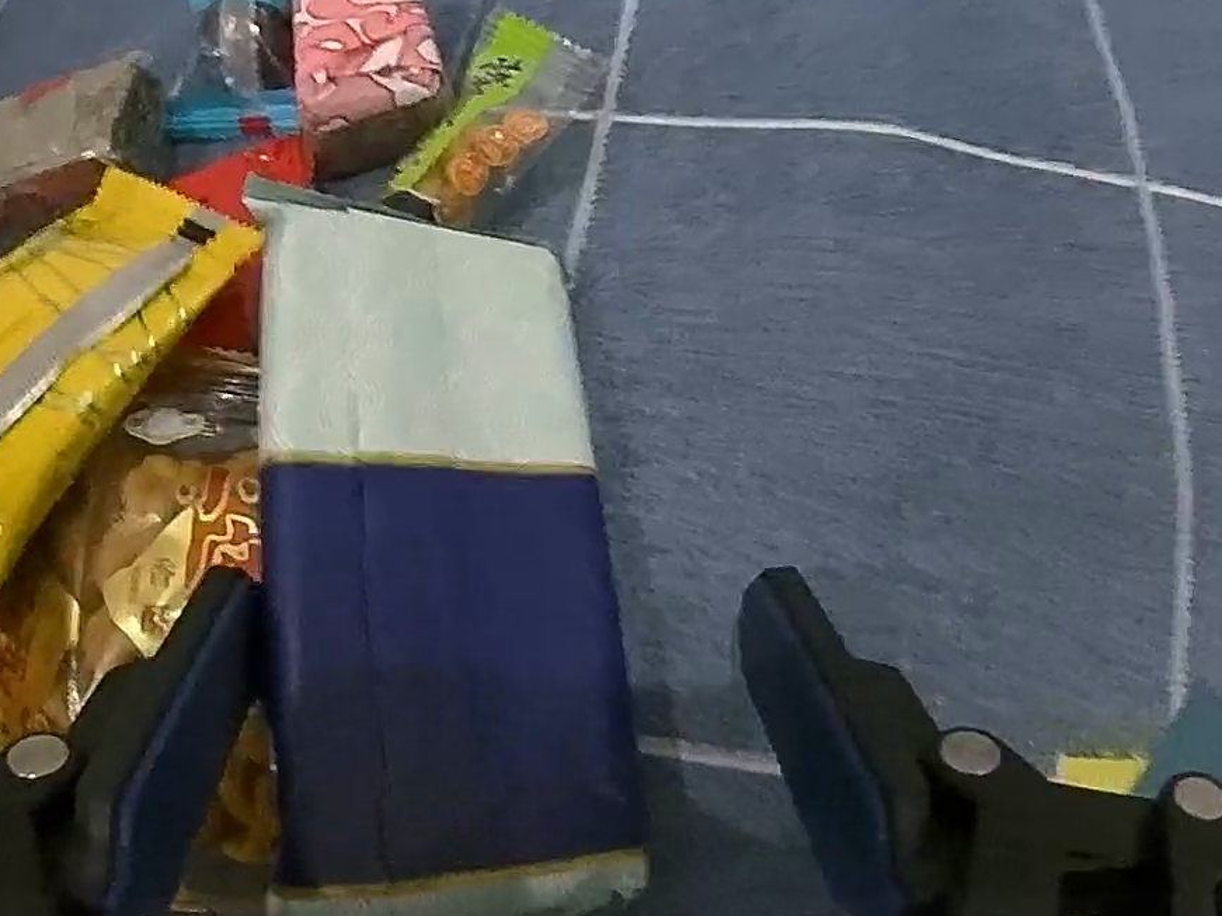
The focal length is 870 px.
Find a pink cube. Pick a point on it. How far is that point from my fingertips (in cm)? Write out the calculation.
Where the fingertips would meet: at (509, 593), depth ≈ 12.9 cm
Pink cube: at (369, 72), depth ≈ 17.7 cm
Ahead = object depth - fingertip depth = 17.7 - 12.9 = 4.8 cm
Right of the fingertips ≈ -3.0 cm
Down from the fingertips ≈ -9.7 cm
Total distance = √(ahead² + right² + down²) = √(4.8² + (-3.0)² + (-9.7)²) = 11.2 cm
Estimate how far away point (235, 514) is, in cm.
13.1
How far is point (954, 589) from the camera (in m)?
0.127
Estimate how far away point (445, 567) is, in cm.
12.0
